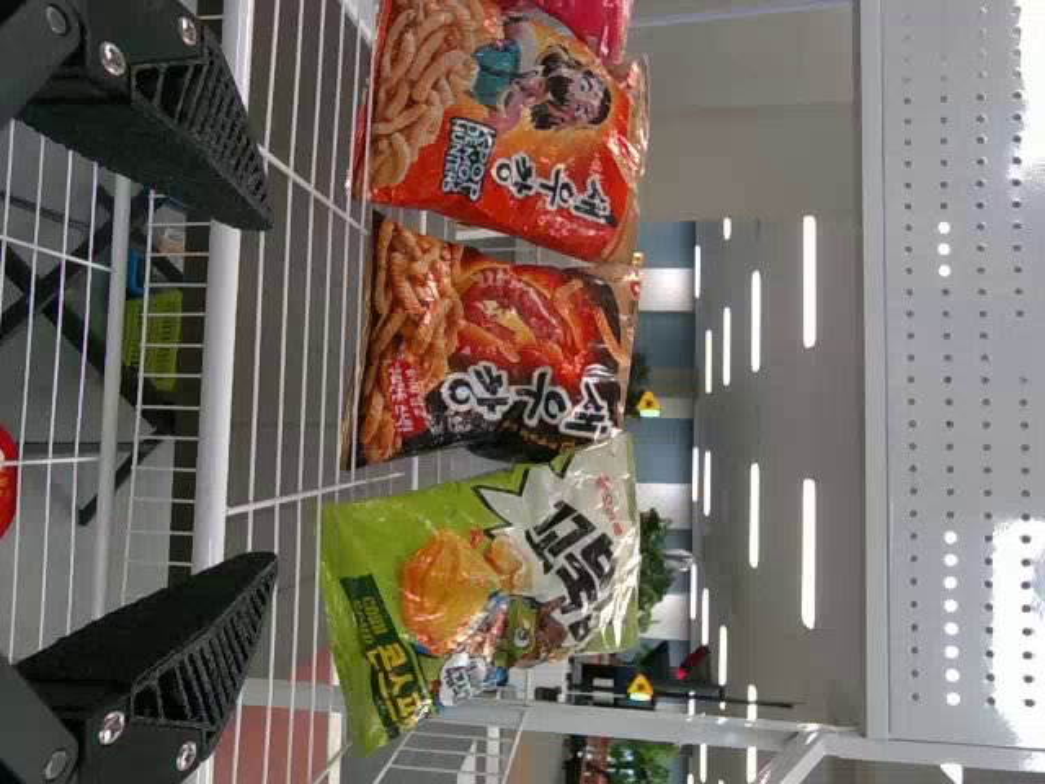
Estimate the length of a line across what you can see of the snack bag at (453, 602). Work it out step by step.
Physical size ≈ 21.5 cm
Opposite edges: (330, 632), (639, 557)
Apparent size = √((639 − 330)² + (632 − 557)²) = 318 px
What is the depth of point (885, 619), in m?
0.454
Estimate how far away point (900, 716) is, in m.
0.448
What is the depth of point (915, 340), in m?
0.464
